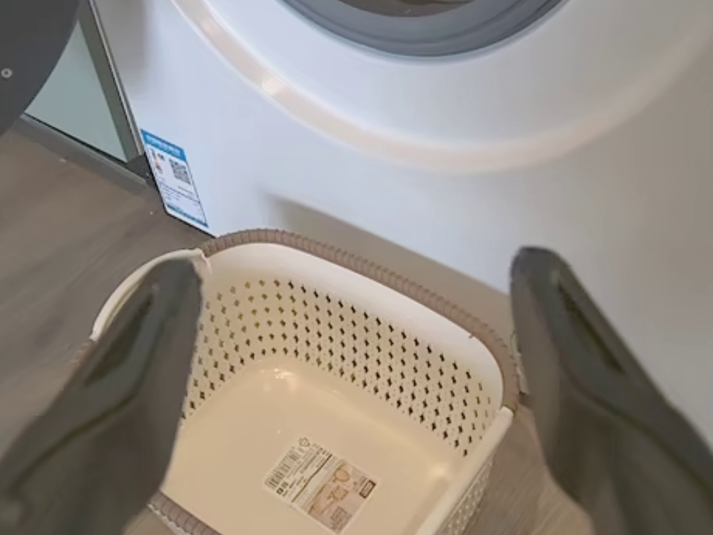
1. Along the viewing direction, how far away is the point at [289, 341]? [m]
I'd estimate 0.715 m.
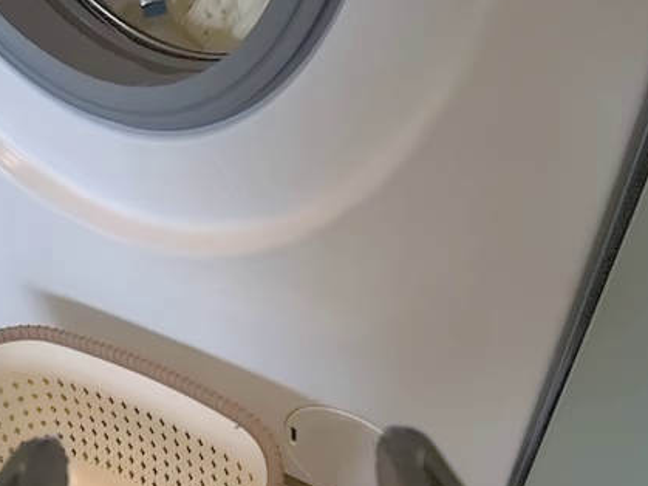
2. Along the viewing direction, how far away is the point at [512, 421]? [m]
I'd estimate 0.464 m.
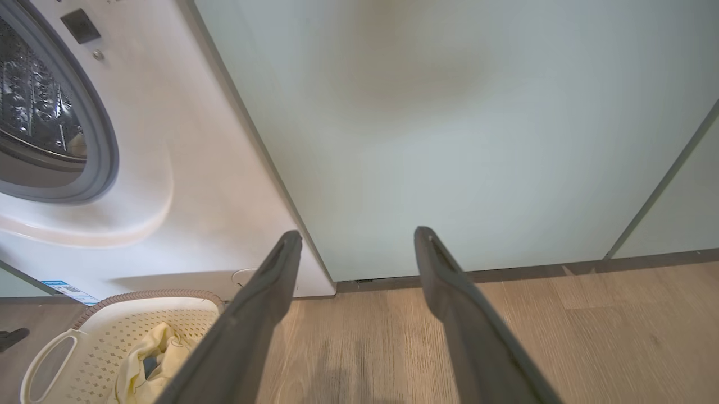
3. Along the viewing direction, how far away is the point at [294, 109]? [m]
I'd estimate 0.245 m.
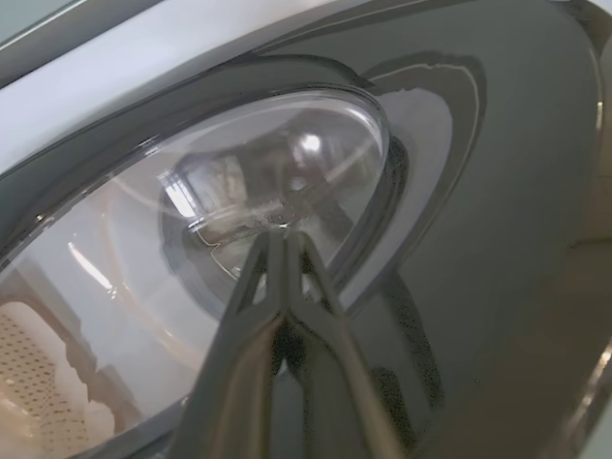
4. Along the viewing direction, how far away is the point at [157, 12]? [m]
I'd estimate 0.426 m.
